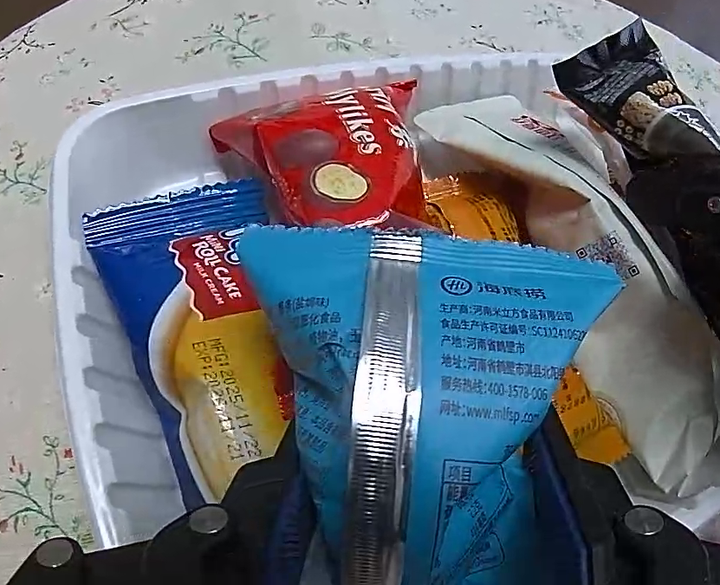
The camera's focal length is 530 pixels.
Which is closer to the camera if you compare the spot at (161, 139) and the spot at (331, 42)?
The spot at (161, 139) is closer to the camera.
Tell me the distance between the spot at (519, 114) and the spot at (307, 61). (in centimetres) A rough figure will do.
Somewhere around 10 cm.
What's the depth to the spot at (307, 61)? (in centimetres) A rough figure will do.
Roughly 24 cm.
